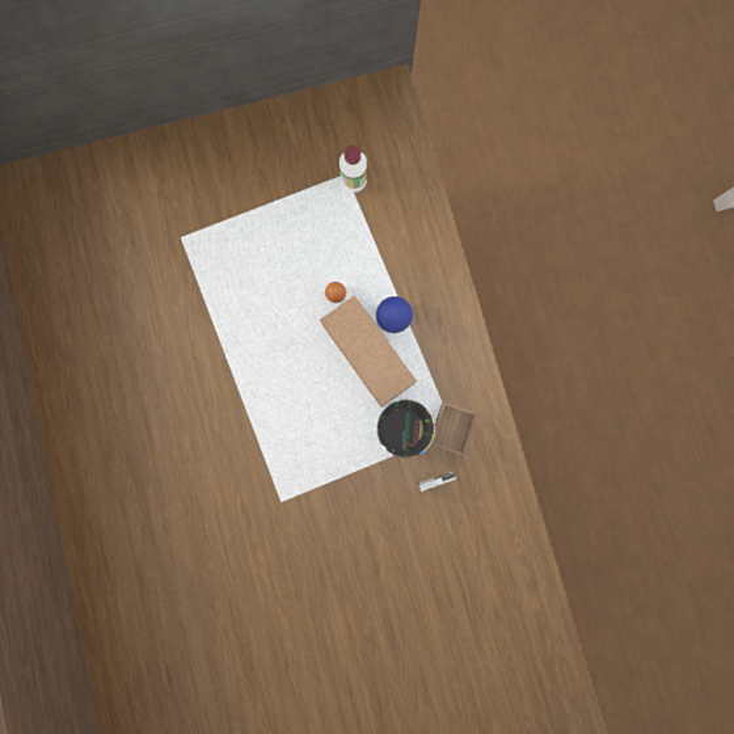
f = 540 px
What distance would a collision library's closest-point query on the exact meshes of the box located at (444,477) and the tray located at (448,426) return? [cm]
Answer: 3 cm
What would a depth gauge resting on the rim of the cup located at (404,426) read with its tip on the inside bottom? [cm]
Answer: 7 cm
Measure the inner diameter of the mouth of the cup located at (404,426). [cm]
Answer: 9 cm
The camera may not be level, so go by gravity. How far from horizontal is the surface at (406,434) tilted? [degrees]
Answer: 0°
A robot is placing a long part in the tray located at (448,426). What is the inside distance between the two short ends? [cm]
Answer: 7 cm
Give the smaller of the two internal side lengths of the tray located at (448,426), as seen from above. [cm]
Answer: 5 cm
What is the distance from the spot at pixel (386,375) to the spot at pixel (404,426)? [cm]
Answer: 11 cm
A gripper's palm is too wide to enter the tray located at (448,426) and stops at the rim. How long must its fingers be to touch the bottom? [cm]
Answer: 1 cm
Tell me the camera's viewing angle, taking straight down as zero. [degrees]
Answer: 7°
